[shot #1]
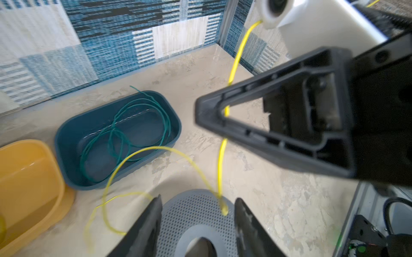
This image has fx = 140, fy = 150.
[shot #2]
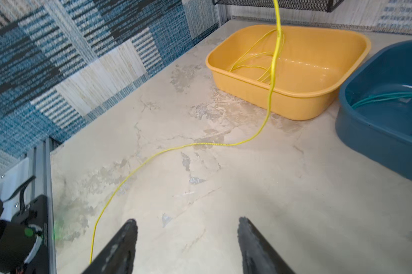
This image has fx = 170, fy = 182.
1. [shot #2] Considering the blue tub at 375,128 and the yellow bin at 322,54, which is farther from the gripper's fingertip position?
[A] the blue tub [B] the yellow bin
[B] the yellow bin
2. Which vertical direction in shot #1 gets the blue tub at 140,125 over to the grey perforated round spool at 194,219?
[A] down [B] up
[A] down
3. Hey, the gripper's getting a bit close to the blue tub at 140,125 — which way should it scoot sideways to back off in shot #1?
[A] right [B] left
[A] right
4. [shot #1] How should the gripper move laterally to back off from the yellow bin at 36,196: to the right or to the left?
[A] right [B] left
[A] right
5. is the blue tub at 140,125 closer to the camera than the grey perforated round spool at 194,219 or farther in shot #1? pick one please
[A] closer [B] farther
[B] farther
